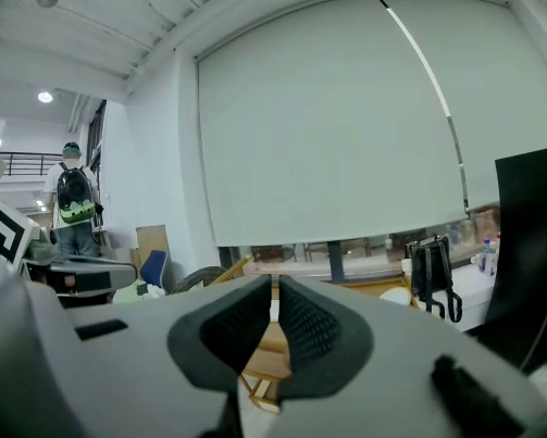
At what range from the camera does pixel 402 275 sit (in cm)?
82.4

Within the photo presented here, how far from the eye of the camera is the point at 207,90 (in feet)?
3.706

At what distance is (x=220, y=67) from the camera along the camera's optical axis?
104.3 cm

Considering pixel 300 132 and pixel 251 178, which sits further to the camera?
pixel 251 178

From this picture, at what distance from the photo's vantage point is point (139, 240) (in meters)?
1.493

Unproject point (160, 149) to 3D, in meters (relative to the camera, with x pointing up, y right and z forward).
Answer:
(0.572, -0.983, 1.167)

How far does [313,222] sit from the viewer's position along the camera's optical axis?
0.981 m

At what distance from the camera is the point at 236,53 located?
96.3cm

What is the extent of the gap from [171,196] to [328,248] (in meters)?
1.220

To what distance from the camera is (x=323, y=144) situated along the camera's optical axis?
876mm

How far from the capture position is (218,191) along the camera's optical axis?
1226 mm

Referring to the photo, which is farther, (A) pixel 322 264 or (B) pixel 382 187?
(A) pixel 322 264

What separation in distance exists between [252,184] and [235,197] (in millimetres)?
175

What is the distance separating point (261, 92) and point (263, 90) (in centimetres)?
2.2

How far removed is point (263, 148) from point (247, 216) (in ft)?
1.605

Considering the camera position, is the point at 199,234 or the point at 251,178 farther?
the point at 199,234

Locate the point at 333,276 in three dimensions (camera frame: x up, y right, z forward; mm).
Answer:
(-385, 388, 1032)
